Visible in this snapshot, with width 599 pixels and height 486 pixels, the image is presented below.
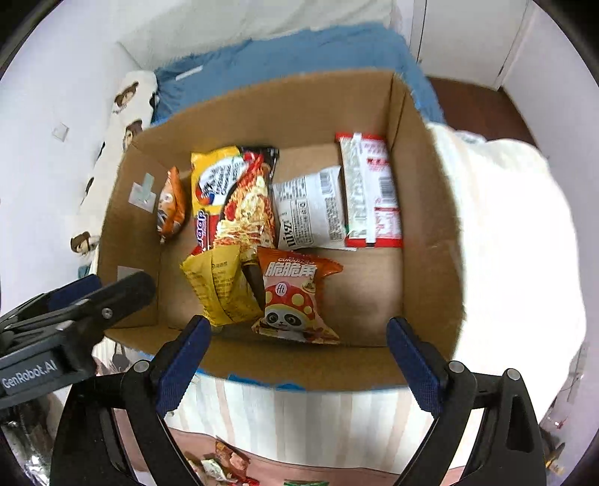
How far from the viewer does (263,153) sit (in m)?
0.262

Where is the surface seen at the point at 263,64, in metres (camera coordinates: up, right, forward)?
(0.878, -0.161, 0.791)

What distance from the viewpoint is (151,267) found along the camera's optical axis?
0.914ft

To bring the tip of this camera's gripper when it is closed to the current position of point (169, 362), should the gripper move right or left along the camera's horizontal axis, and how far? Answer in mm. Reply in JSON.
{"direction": "left", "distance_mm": 50}

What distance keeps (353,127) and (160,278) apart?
325mm

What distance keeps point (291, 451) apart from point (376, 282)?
245 millimetres

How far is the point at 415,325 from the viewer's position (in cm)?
18.0

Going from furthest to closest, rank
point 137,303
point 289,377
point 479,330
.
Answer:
1. point 479,330
2. point 289,377
3. point 137,303

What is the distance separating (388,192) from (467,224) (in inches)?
3.69

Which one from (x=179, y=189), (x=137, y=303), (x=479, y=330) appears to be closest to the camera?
(x=137, y=303)

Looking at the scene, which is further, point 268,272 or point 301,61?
point 301,61

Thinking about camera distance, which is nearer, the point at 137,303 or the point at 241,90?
the point at 137,303

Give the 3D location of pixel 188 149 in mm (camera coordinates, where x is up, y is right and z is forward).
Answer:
(142, -150, 268)

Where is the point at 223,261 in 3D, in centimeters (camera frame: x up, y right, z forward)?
(-0.7, -7.1, 21.0)

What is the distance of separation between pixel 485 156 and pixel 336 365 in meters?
0.287

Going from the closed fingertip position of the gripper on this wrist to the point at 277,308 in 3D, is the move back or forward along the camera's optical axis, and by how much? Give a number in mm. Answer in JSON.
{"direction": "forward", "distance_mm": 64}

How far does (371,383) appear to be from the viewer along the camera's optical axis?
4.58 inches

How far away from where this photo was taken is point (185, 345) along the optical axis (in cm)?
8.2

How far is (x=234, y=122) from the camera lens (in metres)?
0.229

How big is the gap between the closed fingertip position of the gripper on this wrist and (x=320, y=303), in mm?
101

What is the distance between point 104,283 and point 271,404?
9.76 inches

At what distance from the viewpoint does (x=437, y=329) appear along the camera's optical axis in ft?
0.442

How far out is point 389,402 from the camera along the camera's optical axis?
0.194 m

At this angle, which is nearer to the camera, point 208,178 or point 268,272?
point 268,272

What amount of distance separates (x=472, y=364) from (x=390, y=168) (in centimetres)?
23.5

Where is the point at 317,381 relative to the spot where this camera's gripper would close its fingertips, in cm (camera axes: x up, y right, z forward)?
(-4.3, 1.1, -0.2)

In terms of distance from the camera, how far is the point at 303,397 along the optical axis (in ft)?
0.716
